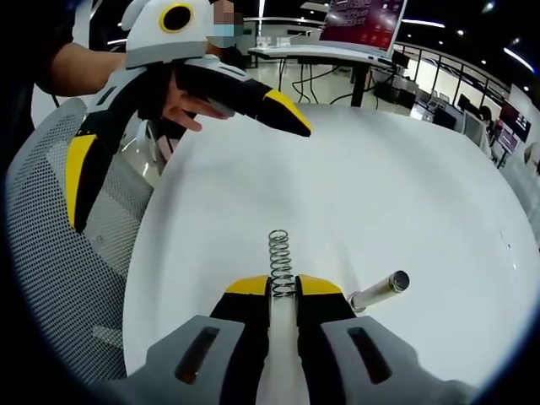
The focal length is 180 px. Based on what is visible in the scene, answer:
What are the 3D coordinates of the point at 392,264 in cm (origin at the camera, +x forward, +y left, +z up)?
(12.6, -10.1, -5.7)

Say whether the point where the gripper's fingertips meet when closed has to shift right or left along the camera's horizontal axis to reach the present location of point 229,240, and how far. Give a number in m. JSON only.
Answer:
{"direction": "left", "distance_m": 0.045}

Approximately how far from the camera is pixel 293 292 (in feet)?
0.371

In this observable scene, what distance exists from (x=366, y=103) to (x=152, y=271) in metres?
4.189

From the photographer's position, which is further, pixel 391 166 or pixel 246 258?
pixel 391 166

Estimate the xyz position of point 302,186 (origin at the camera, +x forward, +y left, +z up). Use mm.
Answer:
(190, -27, 13)

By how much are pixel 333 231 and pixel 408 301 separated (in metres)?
0.097

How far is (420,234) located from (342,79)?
16.898 ft

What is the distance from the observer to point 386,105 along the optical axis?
3.235m

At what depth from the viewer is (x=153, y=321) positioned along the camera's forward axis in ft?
0.293

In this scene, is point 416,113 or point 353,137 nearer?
point 353,137

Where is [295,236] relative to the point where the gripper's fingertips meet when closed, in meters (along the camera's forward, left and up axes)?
(0.023, -0.012, 0.030)

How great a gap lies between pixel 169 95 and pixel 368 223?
0.239 meters

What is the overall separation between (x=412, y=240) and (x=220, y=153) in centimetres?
25.7

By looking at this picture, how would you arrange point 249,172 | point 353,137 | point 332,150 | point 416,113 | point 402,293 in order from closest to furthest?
1. point 402,293
2. point 249,172
3. point 332,150
4. point 353,137
5. point 416,113

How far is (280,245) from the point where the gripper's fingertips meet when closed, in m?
0.030

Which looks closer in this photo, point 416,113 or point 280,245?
point 280,245

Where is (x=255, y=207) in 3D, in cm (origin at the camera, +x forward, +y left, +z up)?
(17.0, 2.1, -0.7)

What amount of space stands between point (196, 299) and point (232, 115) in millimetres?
167

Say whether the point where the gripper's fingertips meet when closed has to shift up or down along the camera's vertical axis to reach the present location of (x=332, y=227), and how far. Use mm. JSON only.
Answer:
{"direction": "up", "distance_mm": 37}

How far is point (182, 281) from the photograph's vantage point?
0.117 metres

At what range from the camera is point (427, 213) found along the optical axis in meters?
0.162

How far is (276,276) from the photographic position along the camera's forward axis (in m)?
0.125

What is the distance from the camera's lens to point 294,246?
14.2cm

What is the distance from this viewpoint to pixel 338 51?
0.215 metres

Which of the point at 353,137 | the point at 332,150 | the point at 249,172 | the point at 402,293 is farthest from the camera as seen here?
the point at 353,137

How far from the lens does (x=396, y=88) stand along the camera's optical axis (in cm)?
315.8
